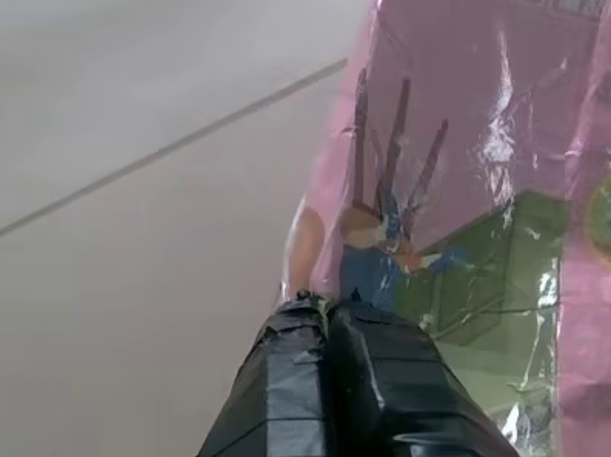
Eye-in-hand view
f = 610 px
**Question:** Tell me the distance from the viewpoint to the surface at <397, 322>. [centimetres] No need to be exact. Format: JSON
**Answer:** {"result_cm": 9}

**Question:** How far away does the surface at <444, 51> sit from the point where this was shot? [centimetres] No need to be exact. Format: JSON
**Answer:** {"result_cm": 14}

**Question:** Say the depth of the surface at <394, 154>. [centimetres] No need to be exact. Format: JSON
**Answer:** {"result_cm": 13}

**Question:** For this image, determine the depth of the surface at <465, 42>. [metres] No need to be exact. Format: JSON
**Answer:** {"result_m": 0.14}

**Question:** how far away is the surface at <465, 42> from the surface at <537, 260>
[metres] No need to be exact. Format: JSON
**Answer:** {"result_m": 0.05}

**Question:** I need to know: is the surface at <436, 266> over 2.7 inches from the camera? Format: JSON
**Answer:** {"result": true}

